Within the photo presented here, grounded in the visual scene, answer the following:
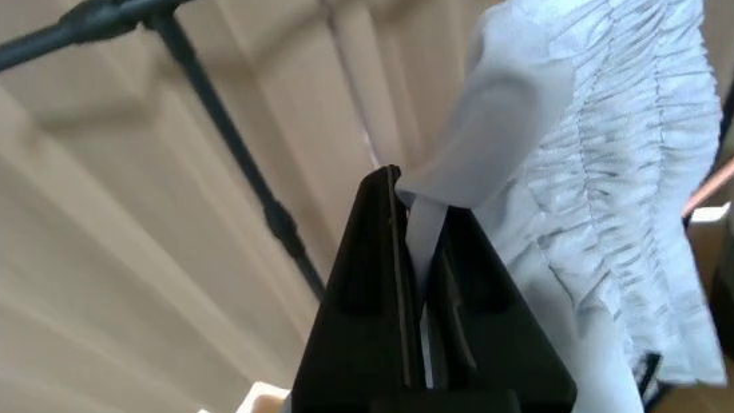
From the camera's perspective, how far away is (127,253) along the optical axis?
26.68 inches

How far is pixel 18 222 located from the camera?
0.610m

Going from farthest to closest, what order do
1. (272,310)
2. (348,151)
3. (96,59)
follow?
1. (272,310)
2. (348,151)
3. (96,59)

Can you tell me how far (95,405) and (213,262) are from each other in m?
0.505

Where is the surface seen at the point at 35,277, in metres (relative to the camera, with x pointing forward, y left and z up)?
(0.668, 0.505, -0.108)

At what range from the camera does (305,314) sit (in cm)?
98.8

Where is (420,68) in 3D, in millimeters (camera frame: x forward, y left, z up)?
(615, -76, 197)

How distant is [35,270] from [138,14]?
52.6cm

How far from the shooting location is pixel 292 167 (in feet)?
2.306

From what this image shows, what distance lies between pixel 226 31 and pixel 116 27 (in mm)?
212

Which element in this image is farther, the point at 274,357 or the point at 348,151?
the point at 274,357

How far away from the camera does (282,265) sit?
0.821 meters

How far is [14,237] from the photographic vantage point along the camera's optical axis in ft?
2.034

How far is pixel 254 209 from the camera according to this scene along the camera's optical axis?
27.93 inches

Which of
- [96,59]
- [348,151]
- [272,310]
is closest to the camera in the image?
[96,59]

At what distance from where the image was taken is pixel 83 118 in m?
0.532

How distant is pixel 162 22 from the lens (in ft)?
1.122

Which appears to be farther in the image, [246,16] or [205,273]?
[205,273]

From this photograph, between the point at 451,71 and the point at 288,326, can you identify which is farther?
the point at 288,326

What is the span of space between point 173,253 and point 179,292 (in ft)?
0.326

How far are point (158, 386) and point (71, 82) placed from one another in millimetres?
704

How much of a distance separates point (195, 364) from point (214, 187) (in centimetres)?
48.3

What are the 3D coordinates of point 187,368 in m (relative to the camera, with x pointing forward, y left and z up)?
(0.936, 0.382, -0.345)
